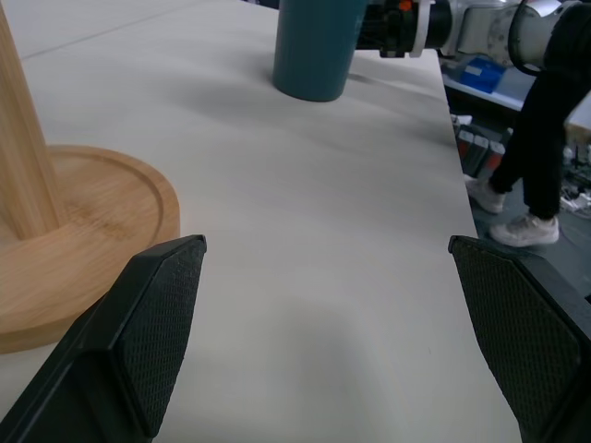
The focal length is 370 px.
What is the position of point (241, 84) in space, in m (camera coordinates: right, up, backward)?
(-0.055, 0.141, -0.368)

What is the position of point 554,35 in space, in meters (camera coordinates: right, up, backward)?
(0.243, 0.177, -0.337)

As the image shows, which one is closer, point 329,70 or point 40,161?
point 40,161

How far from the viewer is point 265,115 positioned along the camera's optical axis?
1.060ft

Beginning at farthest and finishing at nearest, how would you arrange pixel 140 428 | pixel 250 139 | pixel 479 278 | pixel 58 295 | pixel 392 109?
1. pixel 392 109
2. pixel 250 139
3. pixel 58 295
4. pixel 479 278
5. pixel 140 428

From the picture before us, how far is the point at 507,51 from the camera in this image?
1.219ft

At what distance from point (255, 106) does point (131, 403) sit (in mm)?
306

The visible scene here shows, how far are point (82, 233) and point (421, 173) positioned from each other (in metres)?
0.243

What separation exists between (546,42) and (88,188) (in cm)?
41.1

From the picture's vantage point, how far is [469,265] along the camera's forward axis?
0.093 meters

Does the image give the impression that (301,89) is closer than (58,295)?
No

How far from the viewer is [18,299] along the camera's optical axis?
0.130m

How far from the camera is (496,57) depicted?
0.388m

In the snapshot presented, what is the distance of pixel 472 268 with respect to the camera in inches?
3.60

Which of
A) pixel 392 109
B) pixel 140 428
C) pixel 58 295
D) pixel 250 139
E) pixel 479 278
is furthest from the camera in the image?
pixel 392 109

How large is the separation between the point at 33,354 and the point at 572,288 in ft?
0.532

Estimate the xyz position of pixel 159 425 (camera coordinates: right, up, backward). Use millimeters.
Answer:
(-26, -39, -70)

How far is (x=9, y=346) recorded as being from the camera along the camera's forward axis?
12.5 centimetres

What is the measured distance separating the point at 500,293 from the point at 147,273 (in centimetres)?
7.3

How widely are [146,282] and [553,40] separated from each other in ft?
1.396

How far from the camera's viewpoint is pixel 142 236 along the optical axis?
16.0 cm

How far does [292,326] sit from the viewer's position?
15.8 cm

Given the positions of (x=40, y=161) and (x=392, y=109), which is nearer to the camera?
(x=40, y=161)
